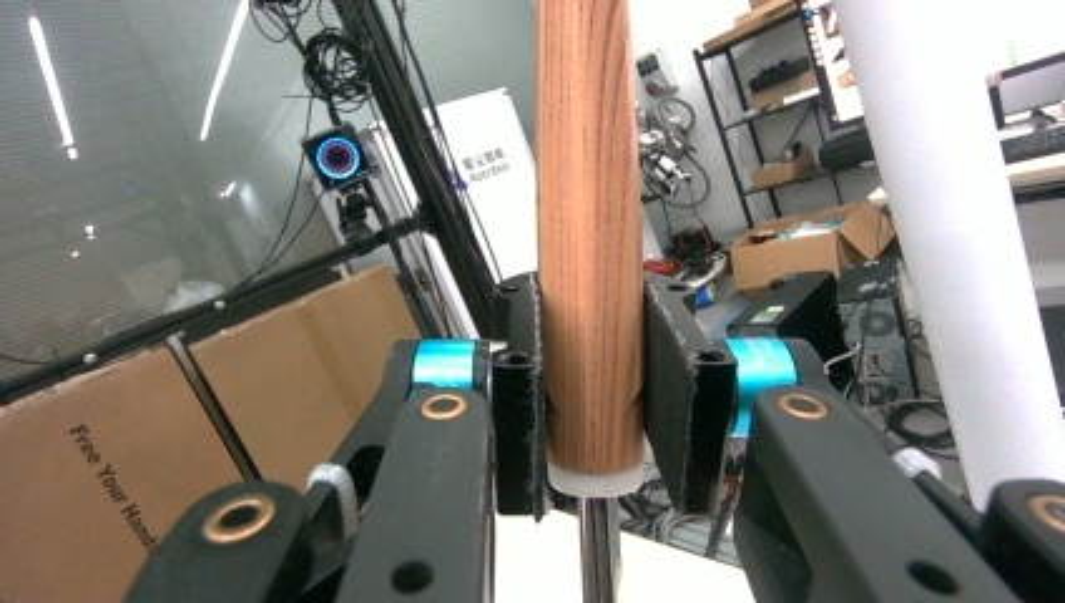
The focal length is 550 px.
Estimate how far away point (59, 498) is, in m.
1.559
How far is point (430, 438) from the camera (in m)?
0.062
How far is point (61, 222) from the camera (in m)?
2.185
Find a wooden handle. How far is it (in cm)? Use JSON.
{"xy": [586, 119], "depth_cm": 9.3}
